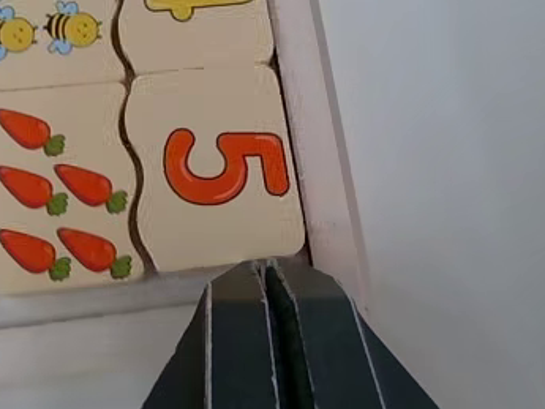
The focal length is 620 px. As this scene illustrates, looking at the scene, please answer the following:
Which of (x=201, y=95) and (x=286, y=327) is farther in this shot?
(x=201, y=95)

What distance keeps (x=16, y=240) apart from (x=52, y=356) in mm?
20

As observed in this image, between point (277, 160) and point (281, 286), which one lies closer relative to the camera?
point (281, 286)

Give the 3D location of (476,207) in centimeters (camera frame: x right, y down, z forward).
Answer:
(3.6, 0.1, 11.5)

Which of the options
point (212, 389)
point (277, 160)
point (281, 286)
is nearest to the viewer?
point (212, 389)

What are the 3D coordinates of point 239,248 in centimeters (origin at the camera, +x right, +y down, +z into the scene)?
(-0.6, 0.8, 10.5)

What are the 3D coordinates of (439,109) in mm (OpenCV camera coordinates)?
(31, -18, 119)

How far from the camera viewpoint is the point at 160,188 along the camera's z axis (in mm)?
105

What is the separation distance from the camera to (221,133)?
0.359 feet

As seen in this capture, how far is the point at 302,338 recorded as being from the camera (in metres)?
0.07

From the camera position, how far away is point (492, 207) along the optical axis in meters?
0.12

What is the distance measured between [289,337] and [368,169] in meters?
0.04

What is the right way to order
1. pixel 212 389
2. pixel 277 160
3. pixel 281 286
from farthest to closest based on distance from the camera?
1. pixel 277 160
2. pixel 281 286
3. pixel 212 389

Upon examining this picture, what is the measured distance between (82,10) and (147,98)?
0.02 metres

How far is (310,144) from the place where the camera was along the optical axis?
11.2cm

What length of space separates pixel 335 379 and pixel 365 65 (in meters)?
0.07

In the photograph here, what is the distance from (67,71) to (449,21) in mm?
74

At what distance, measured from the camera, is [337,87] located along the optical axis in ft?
0.38

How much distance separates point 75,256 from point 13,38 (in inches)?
1.65

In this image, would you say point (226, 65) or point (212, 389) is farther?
point (226, 65)

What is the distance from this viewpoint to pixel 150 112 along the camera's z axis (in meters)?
0.11

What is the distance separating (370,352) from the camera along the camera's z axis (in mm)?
72

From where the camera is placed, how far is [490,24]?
4.97 inches
